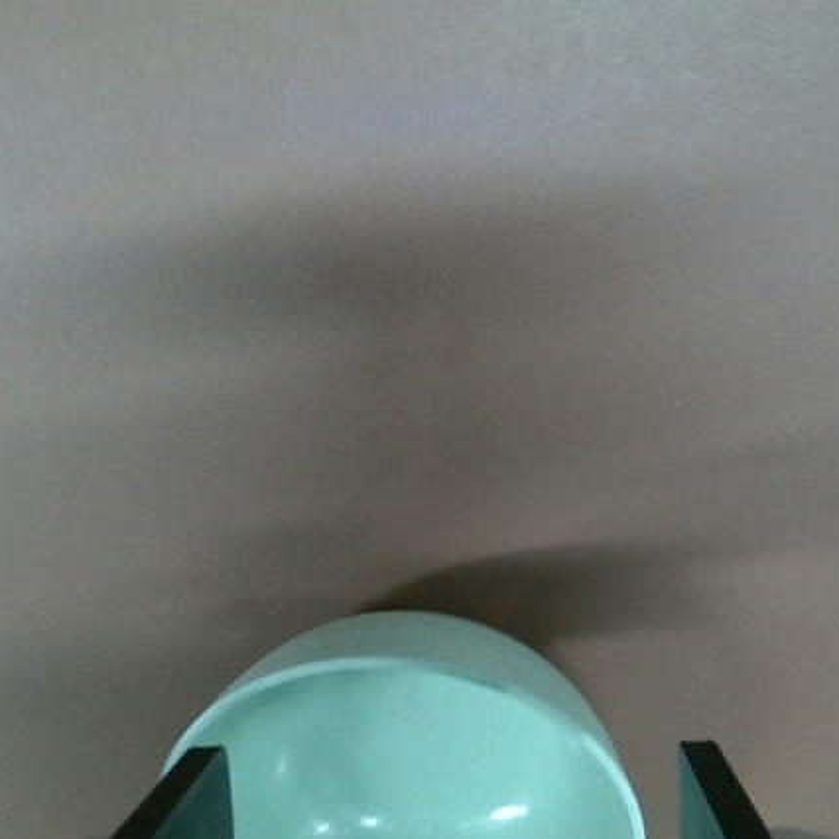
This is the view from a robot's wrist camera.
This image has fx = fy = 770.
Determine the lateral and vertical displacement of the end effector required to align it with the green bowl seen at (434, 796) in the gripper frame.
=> left 1.3 centimeters, down 6.0 centimeters
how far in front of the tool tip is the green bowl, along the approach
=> 8.8 centimeters
